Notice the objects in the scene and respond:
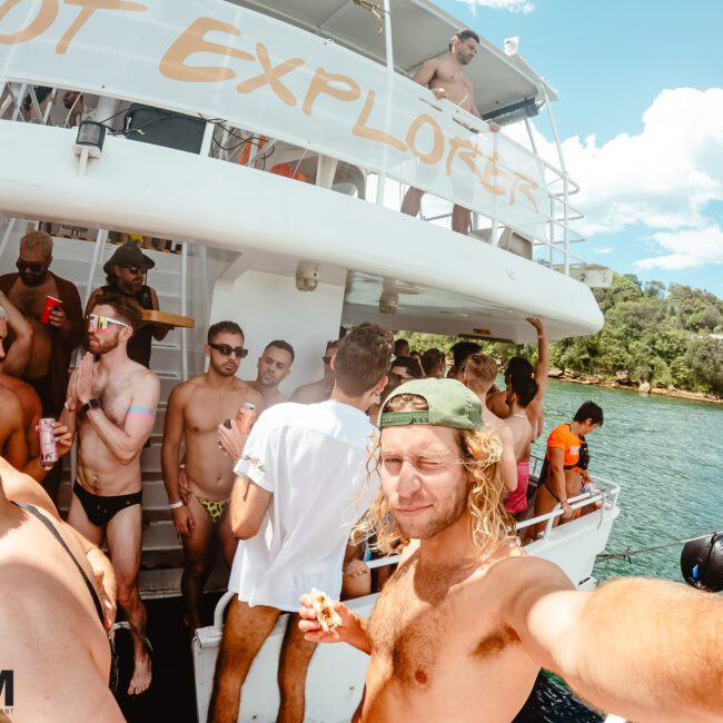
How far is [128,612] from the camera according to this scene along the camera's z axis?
2.52 metres

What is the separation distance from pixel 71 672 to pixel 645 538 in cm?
1166

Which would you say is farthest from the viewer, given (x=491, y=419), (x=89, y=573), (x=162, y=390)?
(x=162, y=390)

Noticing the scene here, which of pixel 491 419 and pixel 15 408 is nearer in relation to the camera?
pixel 15 408

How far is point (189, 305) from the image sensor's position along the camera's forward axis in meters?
5.11

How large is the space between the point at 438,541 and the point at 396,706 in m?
0.47

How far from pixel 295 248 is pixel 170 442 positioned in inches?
57.2

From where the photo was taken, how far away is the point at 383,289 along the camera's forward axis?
4.21 m

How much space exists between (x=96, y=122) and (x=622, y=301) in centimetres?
6055

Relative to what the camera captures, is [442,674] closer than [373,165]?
Yes

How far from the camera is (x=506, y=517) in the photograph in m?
1.36

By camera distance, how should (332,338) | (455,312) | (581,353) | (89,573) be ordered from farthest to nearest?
(581,353) → (455,312) → (332,338) → (89,573)

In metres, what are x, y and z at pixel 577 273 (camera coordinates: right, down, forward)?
(2.27, -0.93, 4.64)

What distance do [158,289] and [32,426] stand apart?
321 cm

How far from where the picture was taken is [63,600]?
2.81ft

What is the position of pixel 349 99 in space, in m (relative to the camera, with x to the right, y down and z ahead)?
(-0.07, -1.61, 2.72)

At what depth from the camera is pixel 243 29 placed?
245cm

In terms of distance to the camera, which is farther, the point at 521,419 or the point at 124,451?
the point at 521,419

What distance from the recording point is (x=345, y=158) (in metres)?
2.69

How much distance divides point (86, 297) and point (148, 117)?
7.67 feet

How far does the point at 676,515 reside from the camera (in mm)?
11539

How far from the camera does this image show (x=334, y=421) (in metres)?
1.86

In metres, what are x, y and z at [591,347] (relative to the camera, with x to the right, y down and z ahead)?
(22.83, -1.38, 44.03)
